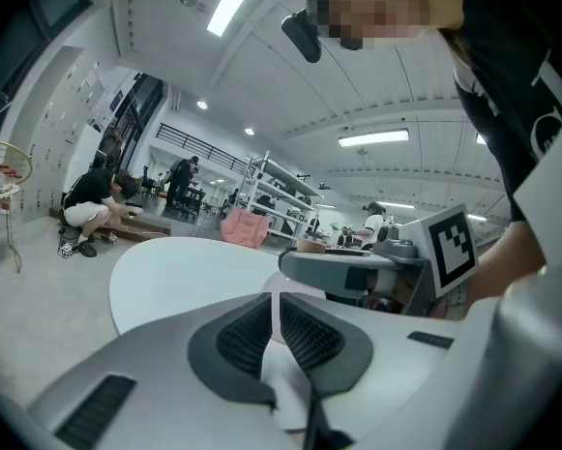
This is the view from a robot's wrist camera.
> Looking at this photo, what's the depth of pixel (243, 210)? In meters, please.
Around 2.298 meters.
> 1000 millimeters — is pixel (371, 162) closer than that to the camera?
No.
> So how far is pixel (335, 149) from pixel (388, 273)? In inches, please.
Around 143.7 inches.
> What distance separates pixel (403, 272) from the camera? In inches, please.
Around 3.9 inches.
